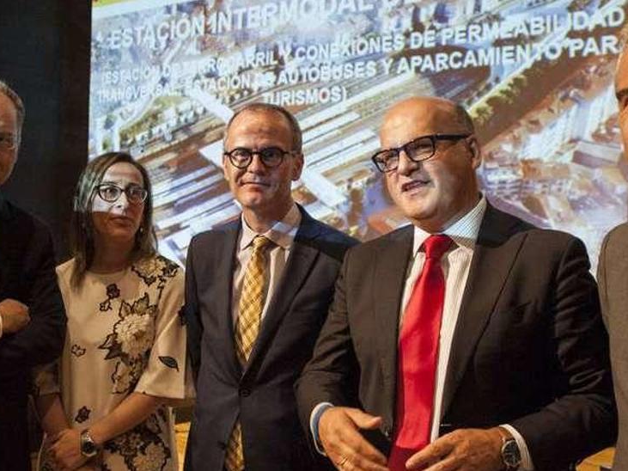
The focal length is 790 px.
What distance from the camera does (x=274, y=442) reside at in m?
2.09

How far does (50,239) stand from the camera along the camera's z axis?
7.81 ft

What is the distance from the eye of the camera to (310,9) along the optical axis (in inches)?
174

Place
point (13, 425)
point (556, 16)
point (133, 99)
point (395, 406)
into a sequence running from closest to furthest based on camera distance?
point (395, 406)
point (13, 425)
point (556, 16)
point (133, 99)

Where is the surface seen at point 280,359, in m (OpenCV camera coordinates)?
(-0.09, 0.33, 2.12)

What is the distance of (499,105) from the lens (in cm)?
393

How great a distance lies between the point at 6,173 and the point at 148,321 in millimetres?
594

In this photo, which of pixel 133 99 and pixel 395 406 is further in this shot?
pixel 133 99

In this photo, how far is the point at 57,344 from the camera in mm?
2212

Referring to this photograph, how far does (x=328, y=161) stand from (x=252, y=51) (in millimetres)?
857

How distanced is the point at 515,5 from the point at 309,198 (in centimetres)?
146

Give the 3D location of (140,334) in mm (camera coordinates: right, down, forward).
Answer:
(-515, 294, 2341)

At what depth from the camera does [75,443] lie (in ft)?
7.31

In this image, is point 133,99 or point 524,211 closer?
point 524,211

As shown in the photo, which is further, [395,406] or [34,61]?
[34,61]

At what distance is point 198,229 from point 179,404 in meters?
2.57

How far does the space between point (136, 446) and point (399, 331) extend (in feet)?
3.24

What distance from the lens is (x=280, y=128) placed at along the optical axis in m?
2.28

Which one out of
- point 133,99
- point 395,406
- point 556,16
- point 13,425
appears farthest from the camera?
point 133,99

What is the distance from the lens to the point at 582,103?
3710mm

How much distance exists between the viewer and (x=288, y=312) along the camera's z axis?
7.05ft

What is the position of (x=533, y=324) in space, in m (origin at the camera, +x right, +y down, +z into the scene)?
(0.46, 0.19, 1.67)

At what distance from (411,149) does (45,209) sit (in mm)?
4140
